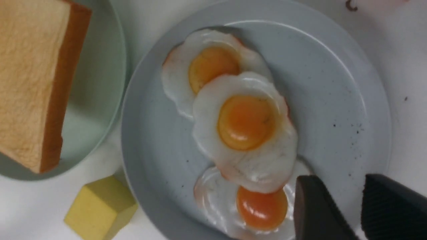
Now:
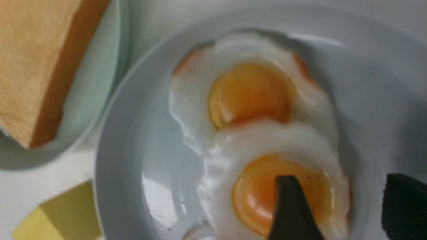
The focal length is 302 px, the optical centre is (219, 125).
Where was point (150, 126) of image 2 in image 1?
[153, 111]
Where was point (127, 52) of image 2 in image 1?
[128, 68]
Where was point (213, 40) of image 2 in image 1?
[183, 41]
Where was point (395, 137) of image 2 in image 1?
[305, 65]
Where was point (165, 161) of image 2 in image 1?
[168, 133]
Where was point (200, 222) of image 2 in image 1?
[204, 168]
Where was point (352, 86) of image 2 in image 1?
[271, 44]
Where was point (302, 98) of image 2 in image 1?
[244, 57]
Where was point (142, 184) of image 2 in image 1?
[156, 160]
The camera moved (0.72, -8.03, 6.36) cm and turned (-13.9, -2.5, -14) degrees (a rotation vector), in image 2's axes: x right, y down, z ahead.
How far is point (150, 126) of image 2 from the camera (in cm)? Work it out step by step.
In image 1: (153, 111)
Lens distortion: small
Corrected for the turn = (153, 111) rotated by (13.9, 2.5, 14) degrees = (179, 21)
Shift in y = 21 − 126 = -105 px
Pixels from centre = 21 − 125 = -104 px
Depth = (focal length × move down − pixels from centre × move ahead) ÷ shift = (302 × (-8.03) − (-104) × 6.36) ÷ (-105) = (-2425.06 − (-661.44)) ÷ (-105) = -1763.62 ÷ (-105) = 16.8 cm
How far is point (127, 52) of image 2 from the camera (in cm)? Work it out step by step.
In image 1: (128, 68)
Lens distortion: small
Corrected for the turn = (128, 68) rotated by (13.9, 2.5, 14) degrees = (162, -32)
Shift in y = -32 − 52 = -84 px
Pixels from centre = -32 − 125 = -157 px
Depth = (focal length × move down − pixels from centre × move ahead) ÷ shift = (302 × (-8.03) − (-157) × 6.36) ÷ (-84) = (-2425.06 − (-998.52)) ÷ (-84) = -1426.54 ÷ (-84) = 17.0 cm
